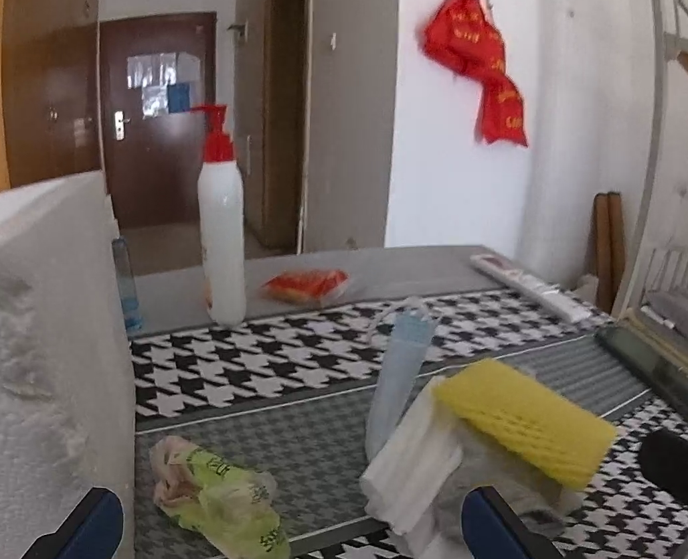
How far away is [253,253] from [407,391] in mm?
2715

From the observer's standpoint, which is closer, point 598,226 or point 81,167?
point 598,226

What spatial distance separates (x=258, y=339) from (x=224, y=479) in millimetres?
198

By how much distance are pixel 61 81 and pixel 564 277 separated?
2.861 meters

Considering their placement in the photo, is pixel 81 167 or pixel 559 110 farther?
pixel 81 167

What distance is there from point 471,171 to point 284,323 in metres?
1.385

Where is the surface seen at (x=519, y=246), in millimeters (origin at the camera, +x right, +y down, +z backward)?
(818, -184, -1816)

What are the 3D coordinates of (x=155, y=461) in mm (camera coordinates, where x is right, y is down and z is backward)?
(-97, 92, -181)

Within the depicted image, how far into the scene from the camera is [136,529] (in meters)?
0.160

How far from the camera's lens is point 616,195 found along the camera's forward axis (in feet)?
6.502

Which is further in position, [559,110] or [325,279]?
[559,110]

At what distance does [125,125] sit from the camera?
10.125 ft

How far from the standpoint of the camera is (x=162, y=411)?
0.816ft

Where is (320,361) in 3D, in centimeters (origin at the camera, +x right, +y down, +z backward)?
(-1.9, 6.5, -32.1)

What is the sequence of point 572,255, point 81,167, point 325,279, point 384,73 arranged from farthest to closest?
point 81,167 → point 572,255 → point 384,73 → point 325,279

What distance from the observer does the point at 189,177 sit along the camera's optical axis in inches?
138.25

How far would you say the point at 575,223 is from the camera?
1950mm

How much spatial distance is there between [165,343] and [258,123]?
2.780 meters

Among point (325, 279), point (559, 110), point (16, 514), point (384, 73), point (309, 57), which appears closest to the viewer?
point (16, 514)

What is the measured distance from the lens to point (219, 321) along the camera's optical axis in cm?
35.8

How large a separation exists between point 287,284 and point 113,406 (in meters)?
0.254

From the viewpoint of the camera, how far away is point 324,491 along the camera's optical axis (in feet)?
0.661

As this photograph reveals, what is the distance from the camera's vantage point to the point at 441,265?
0.572m
